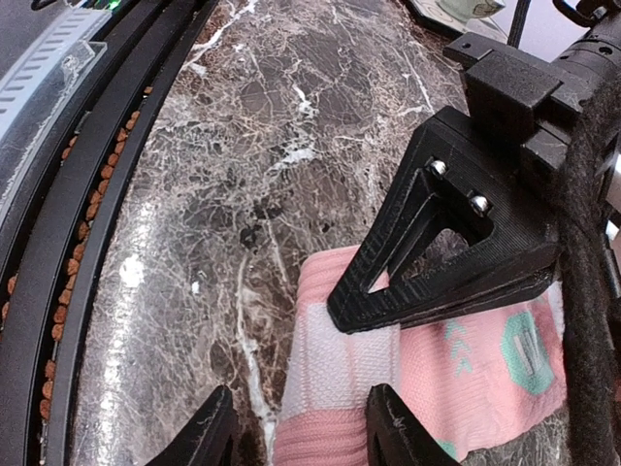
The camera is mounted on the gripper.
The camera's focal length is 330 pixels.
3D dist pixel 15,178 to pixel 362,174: 18.7 centimeters
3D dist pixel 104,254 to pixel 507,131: 15.6 centimeters
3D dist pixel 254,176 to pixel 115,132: 8.1 centimeters
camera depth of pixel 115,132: 15.4 centimeters
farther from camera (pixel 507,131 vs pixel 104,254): Pixel 104,254
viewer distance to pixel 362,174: 18.4 centimeters
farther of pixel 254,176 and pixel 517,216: Pixel 254,176
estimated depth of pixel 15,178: 12.0 centimeters
